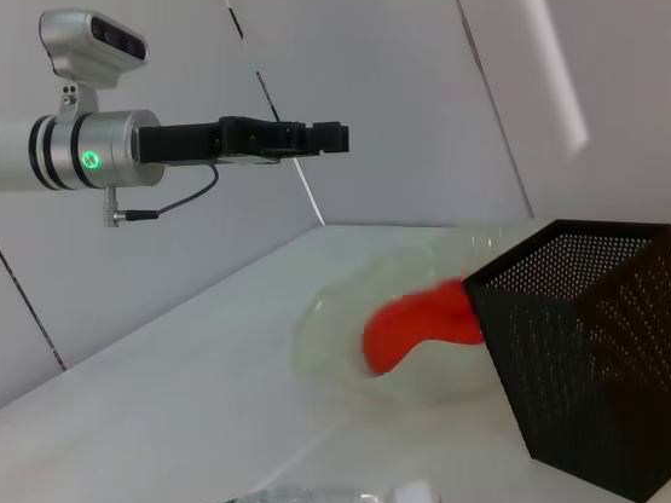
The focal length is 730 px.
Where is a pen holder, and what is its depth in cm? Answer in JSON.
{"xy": [588, 370], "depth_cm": 32.6}
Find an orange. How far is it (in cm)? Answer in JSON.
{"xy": [415, 324], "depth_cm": 52.2}
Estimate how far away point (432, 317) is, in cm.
52.5
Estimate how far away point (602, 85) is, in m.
0.589
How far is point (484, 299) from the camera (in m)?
0.363
